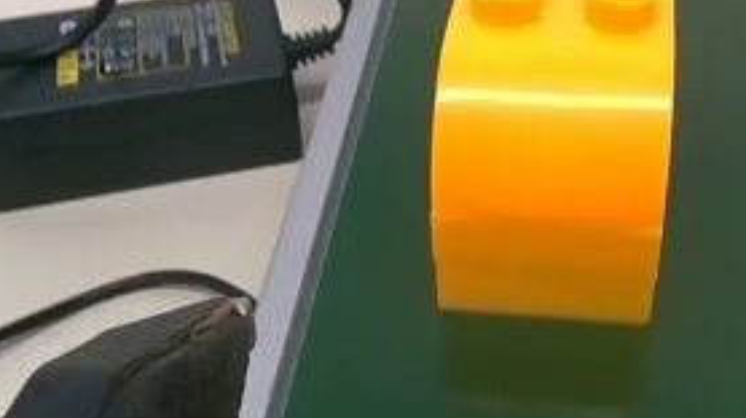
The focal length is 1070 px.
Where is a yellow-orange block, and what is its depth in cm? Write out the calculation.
Pixel: (554, 121)
Edge pixels: (433, 109), (671, 125)
Span in the image = √((671 − 433)² + (125 − 109)²) = 239 px
True span ≈ 2.9 cm
Distance = focal length × true span ÷ span in the image = 1070 × 2.9 ÷ 239 = 13.0 cm
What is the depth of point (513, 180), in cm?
13.3
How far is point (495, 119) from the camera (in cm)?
12.9
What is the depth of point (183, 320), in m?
0.090
